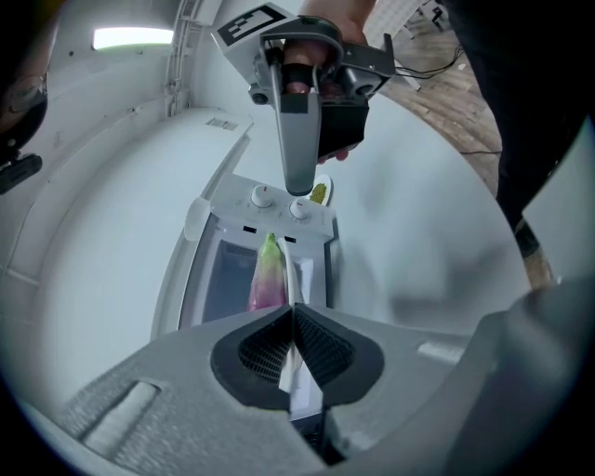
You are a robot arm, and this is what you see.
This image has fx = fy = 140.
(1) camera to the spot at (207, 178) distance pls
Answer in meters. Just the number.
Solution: 1.41
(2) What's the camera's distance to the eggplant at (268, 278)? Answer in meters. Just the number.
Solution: 0.14
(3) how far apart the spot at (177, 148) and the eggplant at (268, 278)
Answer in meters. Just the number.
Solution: 2.40
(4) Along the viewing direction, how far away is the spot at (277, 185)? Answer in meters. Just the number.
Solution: 2.02
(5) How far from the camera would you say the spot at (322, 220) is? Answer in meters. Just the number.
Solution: 0.29
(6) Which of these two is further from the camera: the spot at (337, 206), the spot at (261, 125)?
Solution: spot at (261, 125)
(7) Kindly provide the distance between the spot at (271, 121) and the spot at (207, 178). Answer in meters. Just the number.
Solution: 2.33
